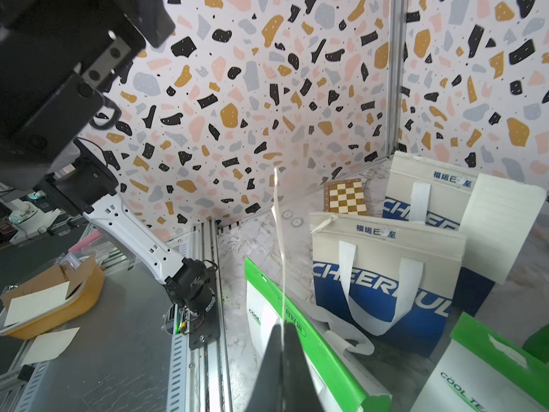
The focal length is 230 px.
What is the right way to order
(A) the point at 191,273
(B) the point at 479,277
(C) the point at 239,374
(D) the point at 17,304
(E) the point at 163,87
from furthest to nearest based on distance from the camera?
1. (D) the point at 17,304
2. (E) the point at 163,87
3. (A) the point at 191,273
4. (C) the point at 239,374
5. (B) the point at 479,277

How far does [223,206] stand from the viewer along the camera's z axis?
0.847 meters

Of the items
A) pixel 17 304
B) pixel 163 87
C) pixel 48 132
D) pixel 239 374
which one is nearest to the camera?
pixel 48 132

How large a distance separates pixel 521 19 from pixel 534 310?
0.498 metres

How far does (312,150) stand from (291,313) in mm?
648

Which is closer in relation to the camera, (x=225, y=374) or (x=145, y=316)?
(x=225, y=374)

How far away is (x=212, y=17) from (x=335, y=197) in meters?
0.548

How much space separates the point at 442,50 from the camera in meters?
0.563

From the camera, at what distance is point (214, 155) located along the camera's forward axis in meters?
0.741

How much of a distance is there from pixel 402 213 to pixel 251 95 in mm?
506

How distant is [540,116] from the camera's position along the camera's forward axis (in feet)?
1.399

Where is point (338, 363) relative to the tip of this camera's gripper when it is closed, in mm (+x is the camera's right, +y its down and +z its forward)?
(51, 78, 104)

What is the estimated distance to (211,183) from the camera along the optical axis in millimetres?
788

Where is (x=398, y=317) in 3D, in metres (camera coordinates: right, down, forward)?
(0.177, 0.147, 0.321)

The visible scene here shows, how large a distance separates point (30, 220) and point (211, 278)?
1042mm

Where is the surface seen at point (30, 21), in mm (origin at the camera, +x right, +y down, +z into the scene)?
(-131, -93, 129)

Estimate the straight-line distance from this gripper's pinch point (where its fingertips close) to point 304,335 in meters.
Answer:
0.162

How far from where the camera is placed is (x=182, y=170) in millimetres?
741

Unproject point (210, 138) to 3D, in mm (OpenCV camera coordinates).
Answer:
(-194, -192, 712)

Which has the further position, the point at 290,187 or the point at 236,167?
the point at 290,187

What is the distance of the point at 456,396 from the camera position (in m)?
0.227

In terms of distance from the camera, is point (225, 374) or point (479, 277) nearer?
point (479, 277)

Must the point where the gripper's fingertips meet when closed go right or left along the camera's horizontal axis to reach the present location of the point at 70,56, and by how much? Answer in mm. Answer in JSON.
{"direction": "left", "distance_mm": 127}

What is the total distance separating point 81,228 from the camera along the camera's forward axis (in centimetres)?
110.1

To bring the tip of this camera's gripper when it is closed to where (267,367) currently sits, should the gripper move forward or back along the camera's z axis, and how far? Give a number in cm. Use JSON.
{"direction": "back", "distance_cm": 2.5}

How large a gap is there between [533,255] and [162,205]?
977 mm

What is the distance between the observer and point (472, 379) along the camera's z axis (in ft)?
0.683
